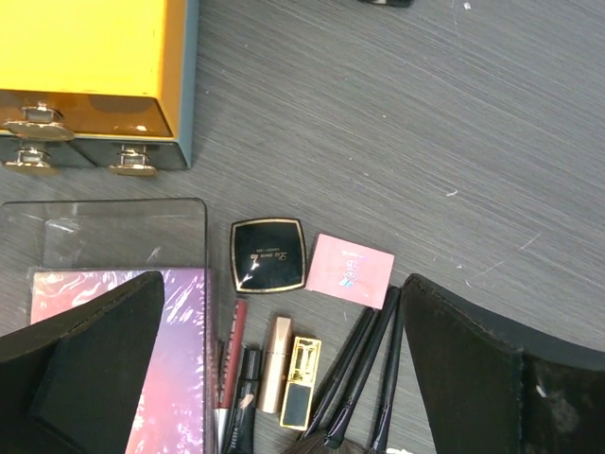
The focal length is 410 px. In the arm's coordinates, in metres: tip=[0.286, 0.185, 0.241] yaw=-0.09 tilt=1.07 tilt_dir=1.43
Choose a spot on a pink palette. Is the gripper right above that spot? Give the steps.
Pink palette: pixel (352, 269)
Spot straight below the gripper: (259, 301)
Offset right in the picture ≈ 0.083 m
Offset up in the picture ≈ 0.029 m
Picture right, in the arm's axes = (cos(yaw), sin(yaw)) = (cos(-0.09), sin(-0.09)) = (0.996, -0.090)
Picture up, in the arm's axes = (-sin(yaw), cos(yaw)) = (0.090, 0.996)
Move = offset right * picture right + offset up * picture up = 0.083 * (0.996, -0.090) + 0.029 * (0.090, 0.996) = (0.085, 0.021) m
Target = tip + move = (0.286, 0.185) + (0.085, 0.021) = (0.371, 0.206) m
Distance to move = sqrt(0.085^2 + 0.021^2) = 0.088 m
Lined up (within 0.02 m)? 0.088 >= 0.02, so no
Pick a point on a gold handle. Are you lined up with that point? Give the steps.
Gold handle: pixel (134, 165)
Spot straight below the gripper: (259, 301)
Offset right in the picture ≈ -0.103 m
Offset up in the picture ≈ 0.105 m
Picture right, in the arm's axes = (cos(yaw), sin(yaw)) = (cos(-0.09), sin(-0.09)) = (0.996, -0.090)
Picture up, in the arm's axes = (-sin(yaw), cos(yaw)) = (0.090, 0.996)
Move = offset right * picture right + offset up * picture up = -0.103 * (0.996, -0.090) + 0.105 * (0.090, 0.996) = (-0.093, 0.114) m
Target = tip + move = (0.286, 0.185) + (-0.093, 0.114) = (0.193, 0.299) m
Distance to move = sqrt((-0.093)^2 + 0.114^2) = 0.147 m
Lined up (within 0.02 m)? 0.147 >= 0.02, so no
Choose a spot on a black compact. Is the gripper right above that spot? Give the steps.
Black compact: pixel (267, 245)
Spot straight below the gripper: (259, 301)
Offset right in the picture ≈ 0.006 m
Offset up in the picture ≈ 0.047 m
Picture right, in the arm's axes = (cos(yaw), sin(yaw)) = (cos(-0.09), sin(-0.09)) = (0.996, -0.090)
Picture up, in the arm's axes = (-sin(yaw), cos(yaw)) = (0.090, 0.996)
Move = offset right * picture right + offset up * picture up = 0.006 * (0.996, -0.090) + 0.047 * (0.090, 0.996) = (0.010, 0.046) m
Target = tip + move = (0.286, 0.185) + (0.010, 0.046) = (0.296, 0.231) m
Distance to move = sqrt(0.010^2 + 0.046^2) = 0.047 m
Lined up (within 0.02 m)? 0.047 >= 0.02, so no
